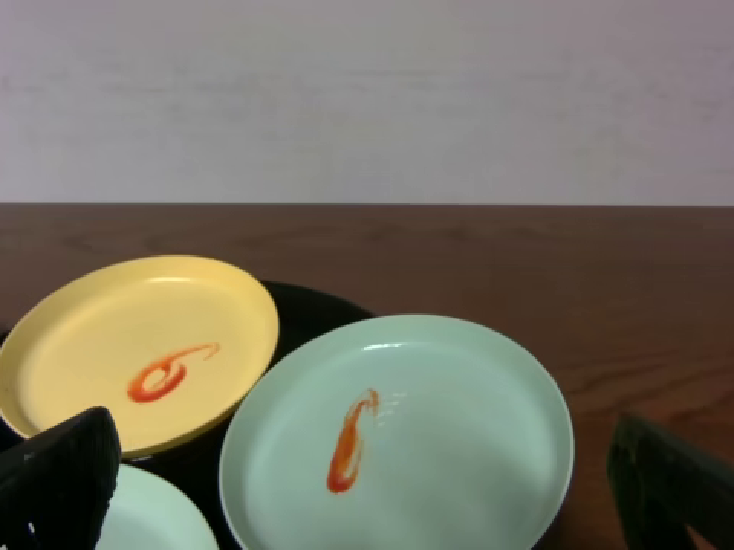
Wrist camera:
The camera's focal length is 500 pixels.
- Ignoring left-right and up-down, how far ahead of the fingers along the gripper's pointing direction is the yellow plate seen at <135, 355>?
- Approximately 22.1 centimetres
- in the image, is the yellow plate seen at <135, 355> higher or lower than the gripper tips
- Higher
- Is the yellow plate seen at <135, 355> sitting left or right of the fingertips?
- Left
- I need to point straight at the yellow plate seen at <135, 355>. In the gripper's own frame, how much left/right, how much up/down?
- Left: 15.8 centimetres; down: 12.7 centimetres
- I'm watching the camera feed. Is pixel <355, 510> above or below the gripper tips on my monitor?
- Below
